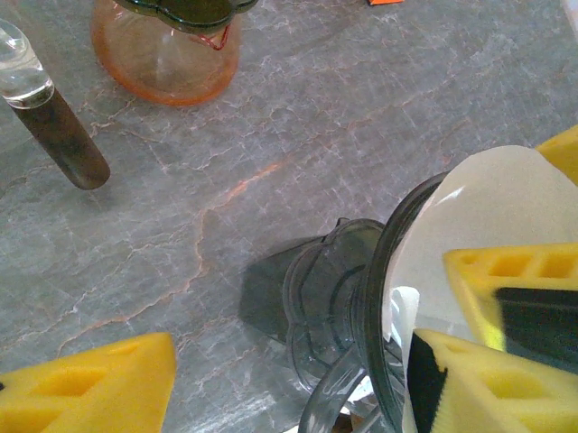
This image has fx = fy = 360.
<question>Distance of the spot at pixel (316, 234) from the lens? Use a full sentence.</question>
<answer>The range from the camera to the spot at pixel (316, 234) is 29.1 centimeters.</answer>
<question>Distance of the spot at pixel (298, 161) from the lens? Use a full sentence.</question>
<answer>The range from the camera to the spot at pixel (298, 161) is 29.8 centimeters.</answer>
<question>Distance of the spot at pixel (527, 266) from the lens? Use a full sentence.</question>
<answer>The range from the camera to the spot at pixel (527, 266) is 9.6 centimeters.</answer>
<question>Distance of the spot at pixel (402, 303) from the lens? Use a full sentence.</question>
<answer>The range from the camera to the spot at pixel (402, 303) is 8.6 centimeters.</answer>
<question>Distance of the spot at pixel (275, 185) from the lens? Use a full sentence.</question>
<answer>The range from the camera to the spot at pixel (275, 185) is 28.6 centimeters.</answer>
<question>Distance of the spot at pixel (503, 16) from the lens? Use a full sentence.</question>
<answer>The range from the camera to the spot at pixel (503, 16) is 46.3 centimeters.</answer>
